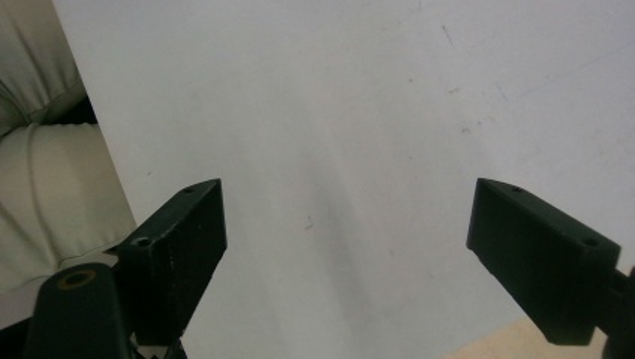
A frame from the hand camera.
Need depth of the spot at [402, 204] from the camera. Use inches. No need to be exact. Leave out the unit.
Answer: 8
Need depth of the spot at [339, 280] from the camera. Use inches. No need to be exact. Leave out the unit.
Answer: 8
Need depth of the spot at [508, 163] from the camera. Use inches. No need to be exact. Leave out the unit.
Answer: 8
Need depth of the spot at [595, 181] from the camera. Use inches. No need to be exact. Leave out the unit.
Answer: 8
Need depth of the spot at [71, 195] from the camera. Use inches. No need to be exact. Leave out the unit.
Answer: 13
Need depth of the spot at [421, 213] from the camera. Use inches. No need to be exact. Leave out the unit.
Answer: 8
